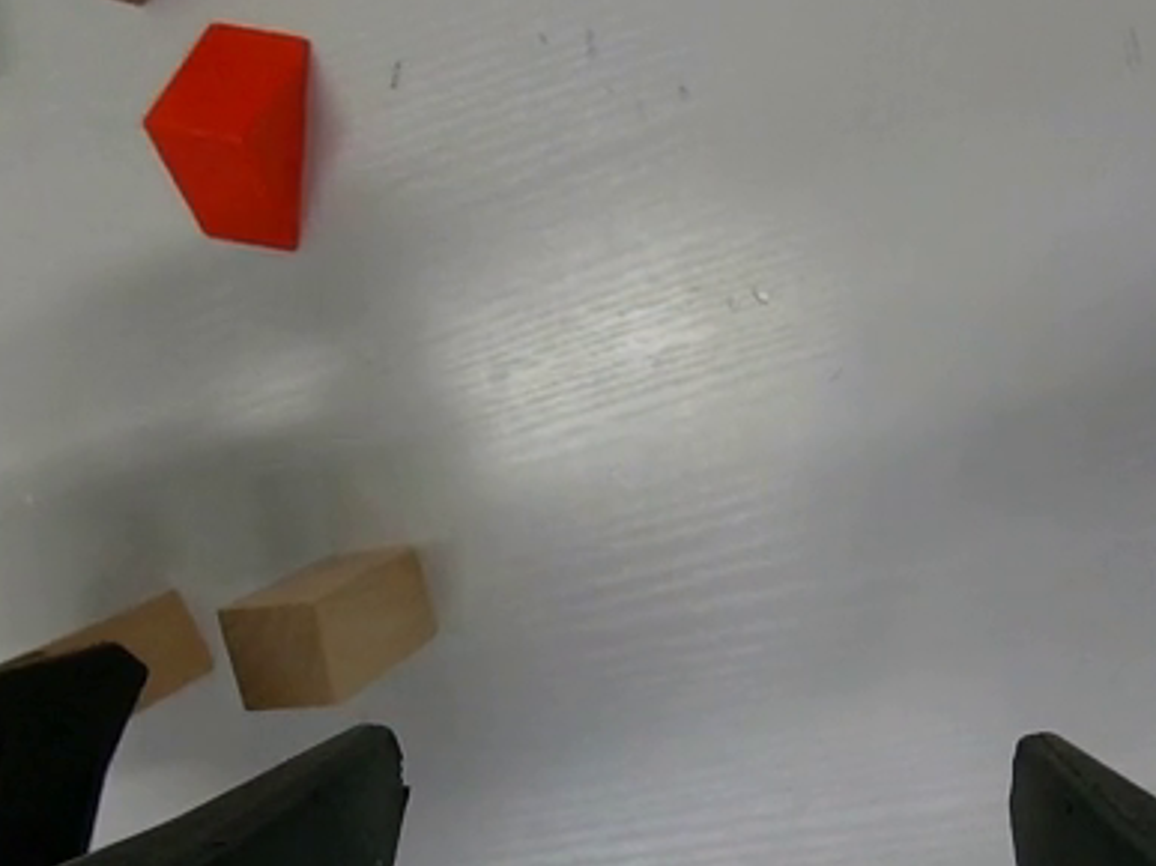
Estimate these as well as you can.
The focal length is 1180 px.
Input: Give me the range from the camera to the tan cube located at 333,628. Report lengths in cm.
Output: 25.8 centimetres.
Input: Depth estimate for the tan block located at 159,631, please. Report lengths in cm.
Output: The tan block located at 159,631 sits about 30.7 centimetres away.
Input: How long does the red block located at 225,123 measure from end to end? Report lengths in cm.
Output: Roughly 4.7 centimetres at its longest.
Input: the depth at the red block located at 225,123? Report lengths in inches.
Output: Its depth is about 9.9 inches.
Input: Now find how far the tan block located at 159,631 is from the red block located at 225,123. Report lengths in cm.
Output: Just about 13.1 centimetres.
